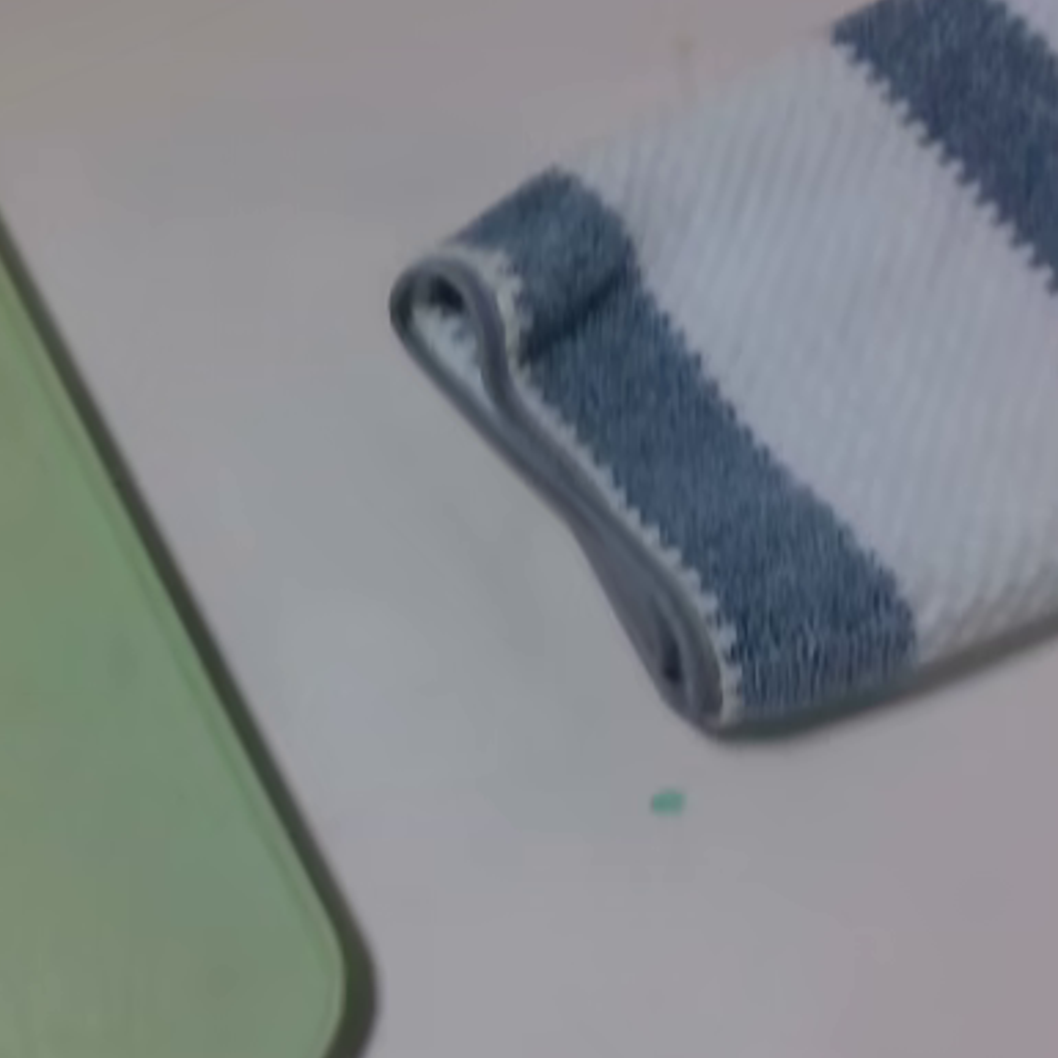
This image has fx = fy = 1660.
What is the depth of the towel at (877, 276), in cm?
45.4
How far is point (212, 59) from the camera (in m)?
0.528
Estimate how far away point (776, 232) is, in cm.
44.6
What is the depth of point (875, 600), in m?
0.404
